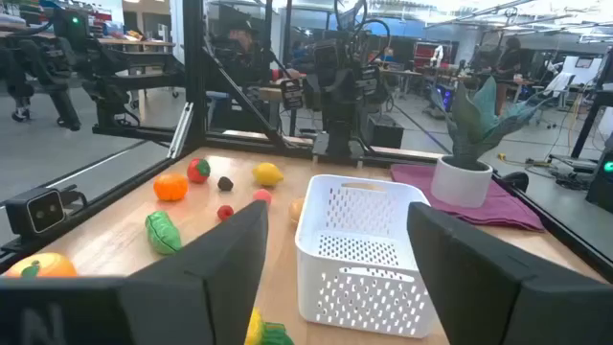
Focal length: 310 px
Query: Please tell me the depth of the point at (325, 39) as seen from the camera. Answer in feet. No need to be exact.
Result: That's 2 ft.
Query: Give an estimate of the distance between the point at (38, 163) and the point at (266, 174). Answer in feet. No need to be exact.
Result: Best guess: 10 ft.
Query: how far away is the point at (534, 165) from the camera in this shot
Answer in feet. No need to be exact.
Result: The depth is 12 ft.
Query: What's nearer the camera in this picture, the point at (266, 174) or the point at (553, 111)?
Result: The point at (266, 174) sits closer.
Query: Report the depth value at the point at (38, 163). Answer in feet. No need to be exact.
Result: Approximately 8 ft.
Query: Distance of the point at (556, 64) from the lens? Answer in feet. No need to be exact.
Result: Close to 12 ft.
Query: Checking: how far is the point at (534, 165) from the point at (325, 39)? Answer in feet. No need to be exact.
Result: About 13 ft apart.
Query: I need to know: is the point at (230, 224) over 0.5 ft from the camera? Reply YES or NO.
Result: NO
